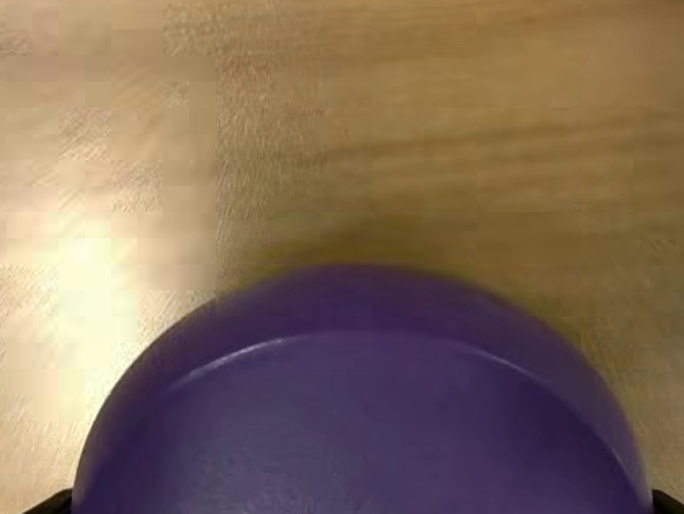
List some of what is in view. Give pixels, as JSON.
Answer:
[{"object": "purple ring", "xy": [374, 452]}]

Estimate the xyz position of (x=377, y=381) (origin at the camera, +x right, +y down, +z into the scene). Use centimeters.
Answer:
(0.4, 1.4, 7.2)

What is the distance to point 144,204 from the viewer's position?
0.104 meters

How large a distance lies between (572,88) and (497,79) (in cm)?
1.2

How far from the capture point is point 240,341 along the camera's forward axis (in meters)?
0.073

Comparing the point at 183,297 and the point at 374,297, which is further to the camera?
the point at 183,297

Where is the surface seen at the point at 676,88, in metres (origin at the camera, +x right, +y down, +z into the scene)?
(0.051, -0.026, 0.095)

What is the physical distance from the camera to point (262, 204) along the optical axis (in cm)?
10.3

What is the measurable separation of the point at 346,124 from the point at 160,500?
6.0 cm

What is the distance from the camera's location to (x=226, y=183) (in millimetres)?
102

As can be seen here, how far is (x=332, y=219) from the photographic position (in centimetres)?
10.3

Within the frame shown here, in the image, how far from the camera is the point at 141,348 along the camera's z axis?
110mm

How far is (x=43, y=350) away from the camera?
4.36 inches

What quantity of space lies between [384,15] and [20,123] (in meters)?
0.059

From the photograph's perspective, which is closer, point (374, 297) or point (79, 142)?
point (374, 297)

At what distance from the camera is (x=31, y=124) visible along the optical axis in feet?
0.334

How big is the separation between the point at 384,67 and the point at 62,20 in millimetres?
49

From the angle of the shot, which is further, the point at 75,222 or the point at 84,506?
the point at 75,222
